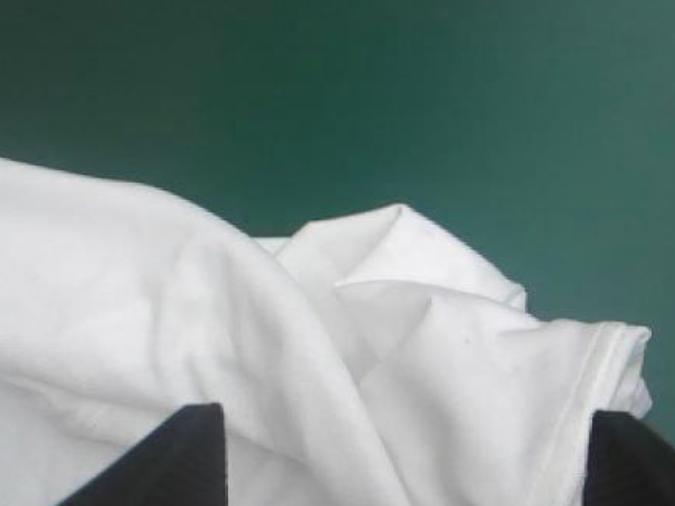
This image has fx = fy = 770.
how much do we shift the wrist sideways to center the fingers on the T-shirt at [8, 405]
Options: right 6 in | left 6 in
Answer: left 6 in
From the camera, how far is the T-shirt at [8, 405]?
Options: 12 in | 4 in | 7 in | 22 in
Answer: 12 in
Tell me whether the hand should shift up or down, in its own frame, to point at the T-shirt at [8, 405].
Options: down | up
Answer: down
